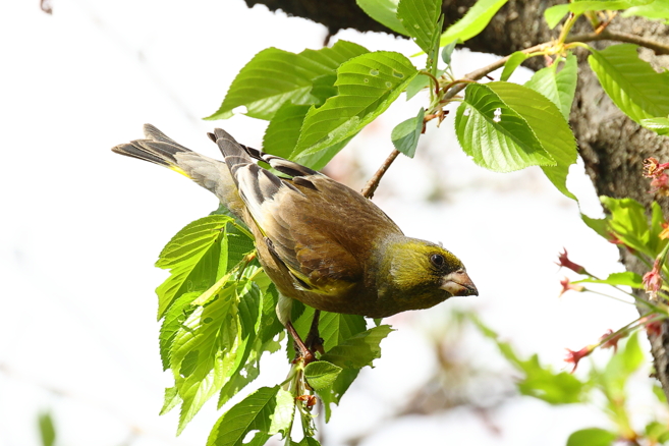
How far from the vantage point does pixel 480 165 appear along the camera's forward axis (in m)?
3.51

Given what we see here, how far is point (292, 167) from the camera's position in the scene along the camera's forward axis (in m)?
5.04

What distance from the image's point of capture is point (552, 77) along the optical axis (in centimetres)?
416

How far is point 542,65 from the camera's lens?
224 inches

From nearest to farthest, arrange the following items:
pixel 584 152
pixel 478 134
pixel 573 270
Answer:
1. pixel 478 134
2. pixel 573 270
3. pixel 584 152

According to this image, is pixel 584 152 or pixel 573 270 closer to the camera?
pixel 573 270

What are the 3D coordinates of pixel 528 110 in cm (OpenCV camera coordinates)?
(44, -25, 370)

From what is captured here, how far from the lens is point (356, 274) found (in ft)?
15.1

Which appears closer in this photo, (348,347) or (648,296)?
(348,347)

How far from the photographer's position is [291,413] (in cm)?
357

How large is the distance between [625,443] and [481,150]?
2.75 metres

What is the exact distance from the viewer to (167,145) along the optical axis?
19.6 ft

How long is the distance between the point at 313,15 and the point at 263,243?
2.40 m

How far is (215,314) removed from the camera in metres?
3.75

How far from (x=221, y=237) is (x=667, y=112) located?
48.0 inches

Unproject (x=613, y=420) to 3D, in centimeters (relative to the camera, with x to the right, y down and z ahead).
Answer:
(104, 73, 613)

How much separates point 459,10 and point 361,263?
1.63 meters

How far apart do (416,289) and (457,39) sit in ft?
2.54

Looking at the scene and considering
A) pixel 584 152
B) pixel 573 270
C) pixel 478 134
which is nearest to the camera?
pixel 478 134

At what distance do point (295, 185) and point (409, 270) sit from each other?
1.85ft

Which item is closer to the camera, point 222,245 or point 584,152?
point 222,245

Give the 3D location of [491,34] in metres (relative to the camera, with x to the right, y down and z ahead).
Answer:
(0.58, -0.70, 6.07)

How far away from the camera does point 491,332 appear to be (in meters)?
6.09
